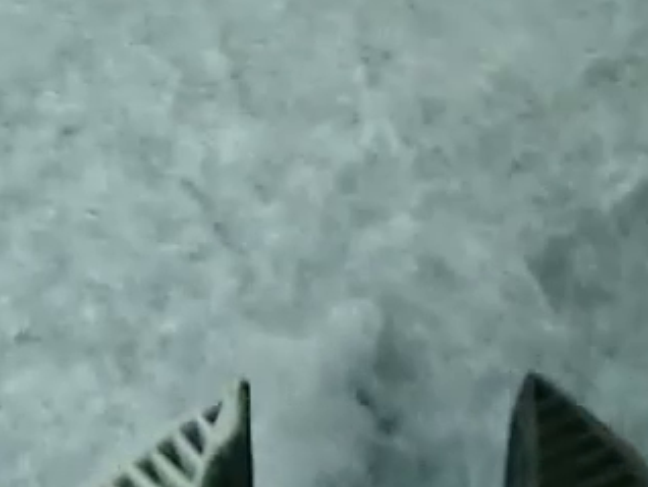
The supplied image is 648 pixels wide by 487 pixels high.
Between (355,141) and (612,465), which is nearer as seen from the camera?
(612,465)

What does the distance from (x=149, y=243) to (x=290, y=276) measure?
1.22 inches

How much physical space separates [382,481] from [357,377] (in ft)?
0.07

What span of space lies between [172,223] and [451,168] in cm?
5.9

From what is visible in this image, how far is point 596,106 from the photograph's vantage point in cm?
19.1

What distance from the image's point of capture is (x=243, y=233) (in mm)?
191

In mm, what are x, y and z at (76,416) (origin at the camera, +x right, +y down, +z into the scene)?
(-49, 34, 182)

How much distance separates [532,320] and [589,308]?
0.037ft

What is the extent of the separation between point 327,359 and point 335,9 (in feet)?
0.26

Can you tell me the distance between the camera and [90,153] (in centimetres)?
20.2

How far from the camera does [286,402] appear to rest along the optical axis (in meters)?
0.18

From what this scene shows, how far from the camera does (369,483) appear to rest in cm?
17.0

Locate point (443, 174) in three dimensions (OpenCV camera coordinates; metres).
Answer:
(0.025, -0.014, 0.190)

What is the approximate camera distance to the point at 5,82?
212 mm

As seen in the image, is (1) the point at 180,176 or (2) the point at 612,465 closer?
(2) the point at 612,465

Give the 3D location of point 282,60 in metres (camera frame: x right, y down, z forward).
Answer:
(-0.009, -0.040, 0.204)

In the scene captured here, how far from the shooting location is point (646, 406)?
16.8cm

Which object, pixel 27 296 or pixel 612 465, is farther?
pixel 27 296

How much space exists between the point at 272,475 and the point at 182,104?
8.3 centimetres

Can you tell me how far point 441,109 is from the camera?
0.20 metres

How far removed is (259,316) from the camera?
18.4cm
